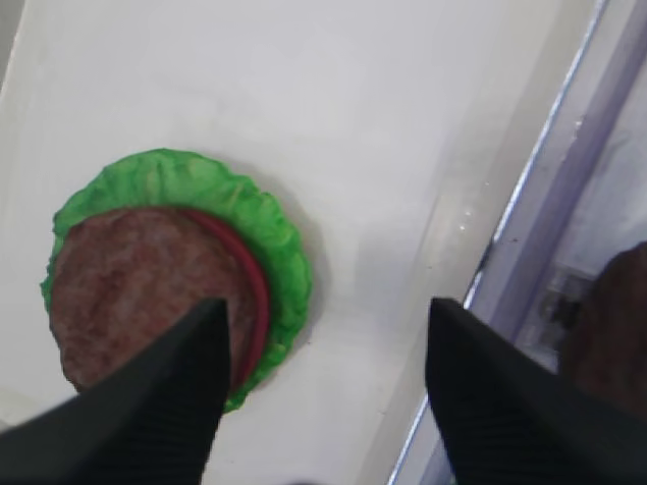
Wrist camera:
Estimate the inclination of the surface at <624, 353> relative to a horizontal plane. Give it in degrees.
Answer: 79
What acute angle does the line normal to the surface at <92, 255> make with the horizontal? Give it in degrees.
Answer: 82
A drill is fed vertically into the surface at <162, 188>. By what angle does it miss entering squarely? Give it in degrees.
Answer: 5
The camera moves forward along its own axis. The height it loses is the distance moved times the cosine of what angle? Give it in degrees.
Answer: 13
